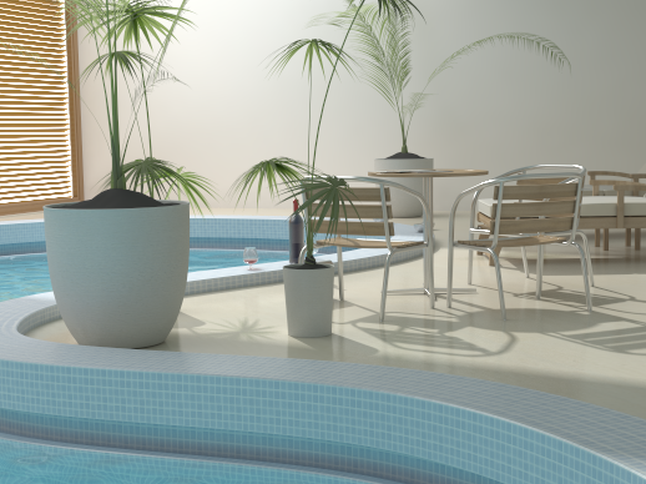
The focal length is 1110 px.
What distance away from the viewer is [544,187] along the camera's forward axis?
18.7ft

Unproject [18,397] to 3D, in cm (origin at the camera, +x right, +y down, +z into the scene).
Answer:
(-121, 62, 442)

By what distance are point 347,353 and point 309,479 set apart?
3.25 feet

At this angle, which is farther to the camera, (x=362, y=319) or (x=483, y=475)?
(x=362, y=319)

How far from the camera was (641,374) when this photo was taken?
430 centimetres

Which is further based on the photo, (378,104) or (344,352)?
(378,104)

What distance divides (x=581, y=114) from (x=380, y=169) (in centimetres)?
237

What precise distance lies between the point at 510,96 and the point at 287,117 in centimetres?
281

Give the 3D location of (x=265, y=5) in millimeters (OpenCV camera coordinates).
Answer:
(-716, -2922, 13713)

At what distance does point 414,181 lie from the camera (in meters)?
12.0

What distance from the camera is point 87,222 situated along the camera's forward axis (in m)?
4.78

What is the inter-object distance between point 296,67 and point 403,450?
1033cm

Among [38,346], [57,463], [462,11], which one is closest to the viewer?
[57,463]

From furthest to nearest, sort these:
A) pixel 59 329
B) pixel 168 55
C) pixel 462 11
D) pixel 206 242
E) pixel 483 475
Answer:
pixel 168 55
pixel 462 11
pixel 206 242
pixel 59 329
pixel 483 475

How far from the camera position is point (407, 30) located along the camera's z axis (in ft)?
42.8

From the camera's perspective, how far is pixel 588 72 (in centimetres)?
1231

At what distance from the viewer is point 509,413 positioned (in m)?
3.44

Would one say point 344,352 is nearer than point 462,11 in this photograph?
Yes

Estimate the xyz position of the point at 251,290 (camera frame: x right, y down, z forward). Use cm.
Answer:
(-44, 30, 680)

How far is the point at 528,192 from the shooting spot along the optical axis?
18.6ft

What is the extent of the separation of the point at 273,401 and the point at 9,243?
801cm

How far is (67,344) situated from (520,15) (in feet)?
29.6

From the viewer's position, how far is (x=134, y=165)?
5663 millimetres
